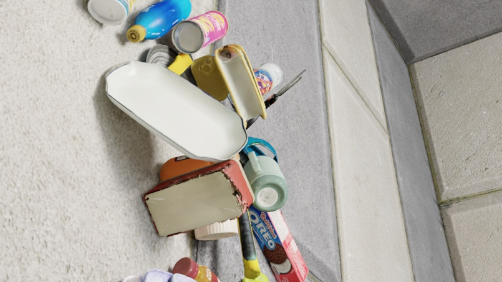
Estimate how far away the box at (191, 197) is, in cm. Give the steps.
Opposite edges: (142, 198), (252, 198)
True size: about 17.9 cm
Size in the image = 252 - 142 = 110 px
Focal length: about 570 px
Distance from the camera = focal length * true size / size in the image = 570 * 17.9 / 110 = 92.8 cm
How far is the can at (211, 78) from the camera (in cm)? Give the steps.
Opposite edges: (202, 56), (220, 101)
True size: about 10.4 cm
Size in the image = sqrt((220 - 202)^2 + (101 - 56)^2) = 48 px
Distance from the camera = focal length * true size / size in the image = 570 * 10.4 / 48 = 123.5 cm
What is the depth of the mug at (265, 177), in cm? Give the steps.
Opposite edges: (254, 150), (270, 211)
True size: about 12.8 cm
Size in the image = sqrt((270 - 254)^2 + (211 - 150)^2) = 63 px
Distance from the camera = focal length * true size / size in the image = 570 * 12.8 / 63 = 115.8 cm
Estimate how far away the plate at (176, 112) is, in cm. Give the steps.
Opposite edges: (112, 69), (237, 152)
True size: about 25.5 cm
Size in the image = sqrt((237 - 112)^2 + (152 - 69)^2) = 150 px
Distance from the camera = focal length * true size / size in the image = 570 * 25.5 / 150 = 96.9 cm
